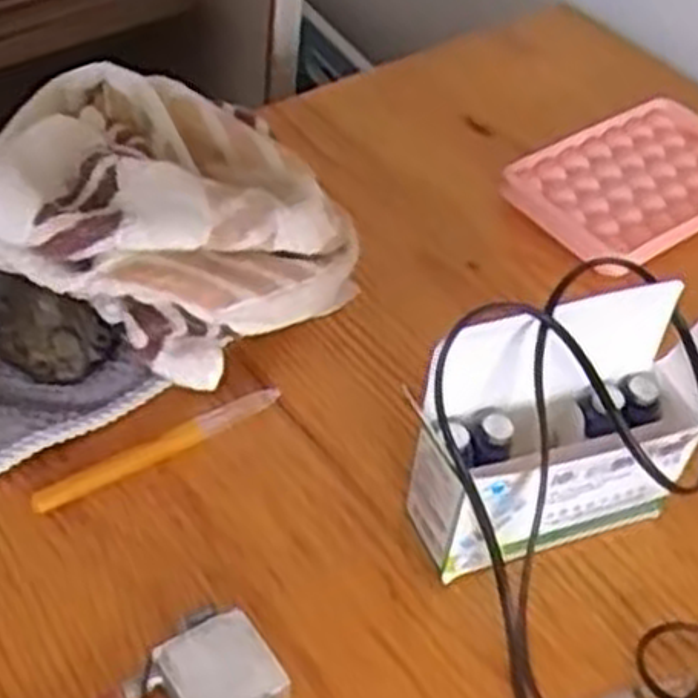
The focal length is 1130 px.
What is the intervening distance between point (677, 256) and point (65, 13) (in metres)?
0.819

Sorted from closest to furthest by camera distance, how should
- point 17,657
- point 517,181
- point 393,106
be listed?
point 17,657 → point 517,181 → point 393,106

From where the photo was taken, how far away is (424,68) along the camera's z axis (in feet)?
2.653

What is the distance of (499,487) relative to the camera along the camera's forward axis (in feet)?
1.529

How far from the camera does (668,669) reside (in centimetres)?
48.6

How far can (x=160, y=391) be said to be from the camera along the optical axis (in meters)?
0.558

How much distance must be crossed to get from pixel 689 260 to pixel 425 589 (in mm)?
287

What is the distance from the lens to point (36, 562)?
49.8cm

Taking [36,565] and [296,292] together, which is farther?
[296,292]

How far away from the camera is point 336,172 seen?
0.696 metres

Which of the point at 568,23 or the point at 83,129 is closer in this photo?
the point at 83,129

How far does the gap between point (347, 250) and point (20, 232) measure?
183mm

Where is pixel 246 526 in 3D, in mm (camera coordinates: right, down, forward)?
(-47, 81, 519)

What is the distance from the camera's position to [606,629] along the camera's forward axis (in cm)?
49.6

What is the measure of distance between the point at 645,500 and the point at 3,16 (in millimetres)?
949

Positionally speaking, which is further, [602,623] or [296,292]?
[296,292]

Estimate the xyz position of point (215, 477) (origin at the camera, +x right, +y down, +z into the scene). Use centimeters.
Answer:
(-6.3, 6.0, 53.3)

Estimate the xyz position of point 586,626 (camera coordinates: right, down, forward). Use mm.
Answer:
(103, 120, 495)

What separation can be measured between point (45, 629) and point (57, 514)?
0.059 m

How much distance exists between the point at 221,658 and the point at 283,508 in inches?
3.58

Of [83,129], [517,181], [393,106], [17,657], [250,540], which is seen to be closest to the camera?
[17,657]

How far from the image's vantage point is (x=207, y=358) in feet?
1.826

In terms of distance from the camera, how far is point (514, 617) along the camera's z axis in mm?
488
